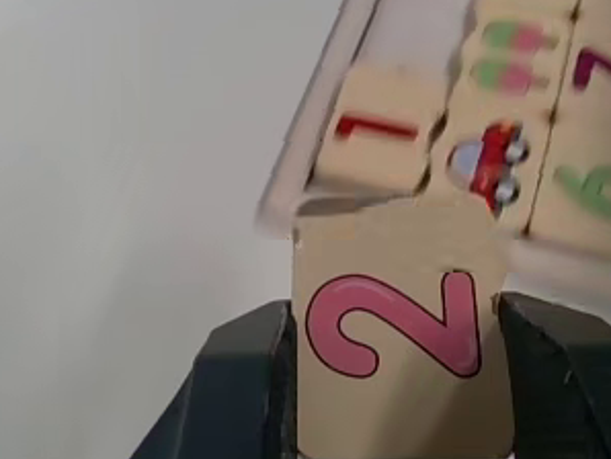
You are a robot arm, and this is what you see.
What distance is point (575, 361) from the camera at? [centimetres] Digits only.
7.6
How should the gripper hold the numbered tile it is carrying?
Gently but firmly by its opposite edges
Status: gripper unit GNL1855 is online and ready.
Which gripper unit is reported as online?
GNL1855
camera to point (331, 445) distance pls
[centimetres] Digits only.
9.1
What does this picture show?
A gripper holds a wooden tile with a pink number 2 above a pale surface, beside a tray of other tiles with numbers and pictures.
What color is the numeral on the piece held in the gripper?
Pink with a dark outline
What depth would a depth sensor at the camera report for point (296, 23)? [centimetres] Digits only.
23.8
